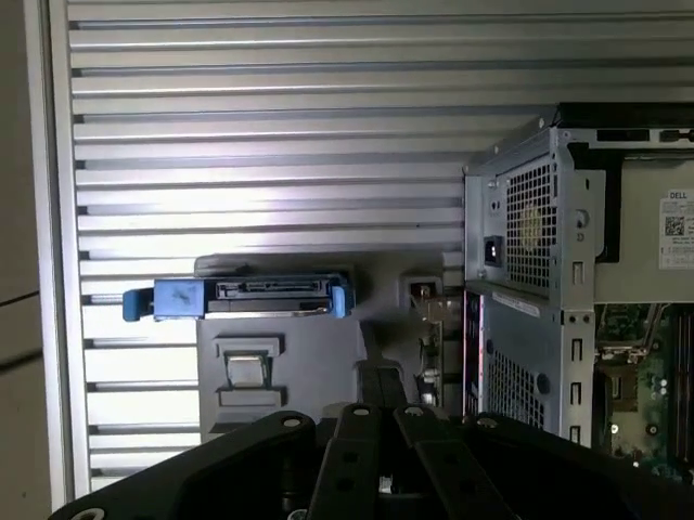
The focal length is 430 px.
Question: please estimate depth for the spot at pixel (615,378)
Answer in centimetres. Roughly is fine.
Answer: Roughly 37 centimeters

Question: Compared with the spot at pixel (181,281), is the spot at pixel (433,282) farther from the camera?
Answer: Yes

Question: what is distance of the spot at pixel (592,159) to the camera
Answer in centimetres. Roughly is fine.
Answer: Roughly 21 centimeters

